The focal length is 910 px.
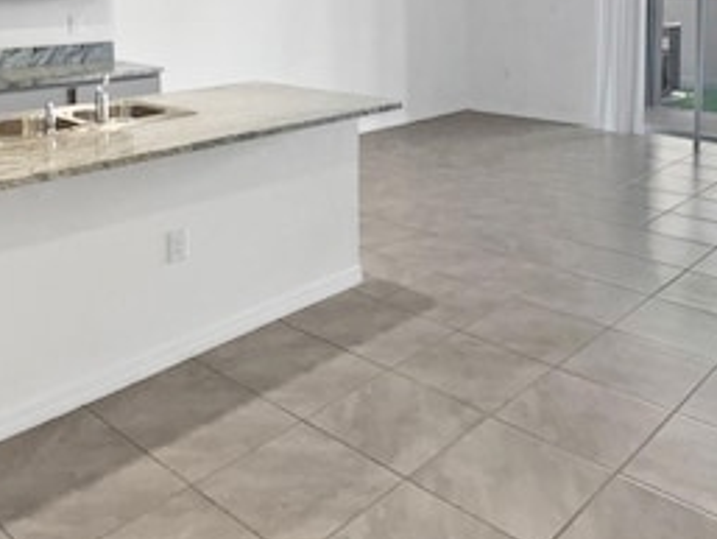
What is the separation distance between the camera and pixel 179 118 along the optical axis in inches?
134

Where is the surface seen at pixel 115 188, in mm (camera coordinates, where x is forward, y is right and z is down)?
(3085, -822, -284)

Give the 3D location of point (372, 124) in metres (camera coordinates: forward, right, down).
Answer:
(8.06, 0.13, -1.32)

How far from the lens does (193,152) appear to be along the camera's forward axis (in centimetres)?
307

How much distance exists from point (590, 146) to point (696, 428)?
4.70 meters

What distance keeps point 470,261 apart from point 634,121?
13.3ft

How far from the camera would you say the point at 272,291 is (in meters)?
3.82

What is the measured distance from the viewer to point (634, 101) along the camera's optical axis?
7.87 metres

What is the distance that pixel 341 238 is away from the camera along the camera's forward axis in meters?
4.11

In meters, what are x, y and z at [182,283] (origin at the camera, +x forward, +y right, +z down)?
(3.42, -0.65, 0.04)

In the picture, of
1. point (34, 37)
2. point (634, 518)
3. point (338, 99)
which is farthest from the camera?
point (34, 37)

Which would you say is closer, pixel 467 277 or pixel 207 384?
pixel 207 384

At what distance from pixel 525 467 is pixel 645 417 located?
537mm

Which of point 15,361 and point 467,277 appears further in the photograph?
point 467,277

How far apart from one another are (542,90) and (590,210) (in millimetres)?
3250

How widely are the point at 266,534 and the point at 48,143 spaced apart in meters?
1.43

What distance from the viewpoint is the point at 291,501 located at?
258 cm

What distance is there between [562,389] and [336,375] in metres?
0.80

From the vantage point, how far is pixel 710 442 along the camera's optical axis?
9.39ft

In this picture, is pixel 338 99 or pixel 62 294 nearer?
pixel 62 294

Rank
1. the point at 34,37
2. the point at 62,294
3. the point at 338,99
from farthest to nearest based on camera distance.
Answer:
the point at 34,37 > the point at 338,99 > the point at 62,294

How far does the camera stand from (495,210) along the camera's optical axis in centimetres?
550

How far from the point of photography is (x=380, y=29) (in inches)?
311
